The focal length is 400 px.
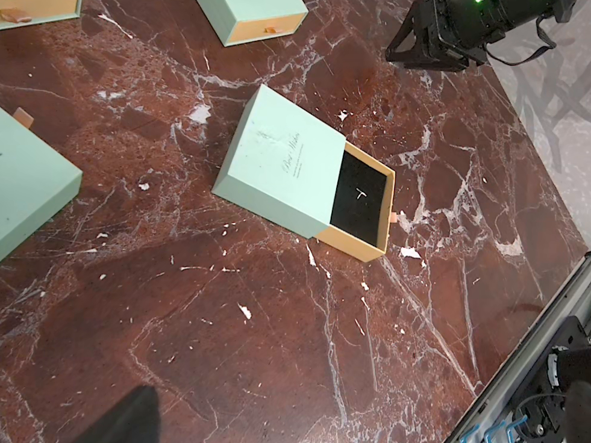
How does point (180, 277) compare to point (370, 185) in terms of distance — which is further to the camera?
point (370, 185)

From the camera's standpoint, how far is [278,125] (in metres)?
0.35

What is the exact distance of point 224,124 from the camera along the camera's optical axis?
1.193 ft

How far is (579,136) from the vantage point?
631 mm

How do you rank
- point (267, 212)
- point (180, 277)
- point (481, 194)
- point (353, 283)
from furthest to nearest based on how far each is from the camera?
point (481, 194), point (353, 283), point (267, 212), point (180, 277)

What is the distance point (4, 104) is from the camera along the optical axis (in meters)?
0.29

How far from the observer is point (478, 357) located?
42.5 centimetres

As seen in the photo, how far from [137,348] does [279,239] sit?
0.13m

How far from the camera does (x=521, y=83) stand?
68.3 centimetres

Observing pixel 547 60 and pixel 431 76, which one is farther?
pixel 547 60

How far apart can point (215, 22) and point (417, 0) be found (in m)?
0.23

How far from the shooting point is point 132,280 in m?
0.29

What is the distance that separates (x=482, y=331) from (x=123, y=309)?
1.173 ft

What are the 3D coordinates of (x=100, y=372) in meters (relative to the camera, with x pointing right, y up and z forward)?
(-0.111, -0.082, 0.272)

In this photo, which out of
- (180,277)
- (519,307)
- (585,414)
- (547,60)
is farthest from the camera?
(547,60)

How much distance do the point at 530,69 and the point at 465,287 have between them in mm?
460

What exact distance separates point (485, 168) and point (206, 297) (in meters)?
0.43

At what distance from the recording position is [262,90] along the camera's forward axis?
0.35m

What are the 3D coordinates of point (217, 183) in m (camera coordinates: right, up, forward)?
(-0.057, 0.029, 0.327)

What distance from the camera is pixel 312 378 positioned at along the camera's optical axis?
33.2 centimetres

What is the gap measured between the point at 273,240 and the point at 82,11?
22.5cm

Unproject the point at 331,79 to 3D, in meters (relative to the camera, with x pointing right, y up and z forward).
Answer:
(0.043, 0.152, 0.449)

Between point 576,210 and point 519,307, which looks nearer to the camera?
point 519,307
